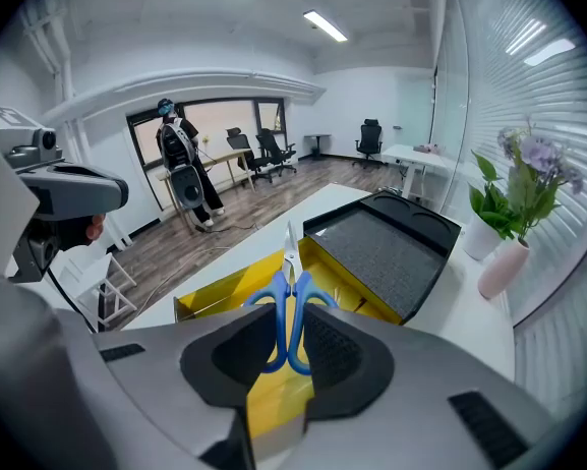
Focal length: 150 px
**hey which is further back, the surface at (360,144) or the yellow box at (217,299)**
the surface at (360,144)

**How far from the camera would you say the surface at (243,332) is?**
0.07 m

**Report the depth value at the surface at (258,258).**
0.31 m

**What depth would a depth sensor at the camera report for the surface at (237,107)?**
2.62 m

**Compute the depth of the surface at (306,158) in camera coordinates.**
4.37 m

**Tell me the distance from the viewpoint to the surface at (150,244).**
1.73 m

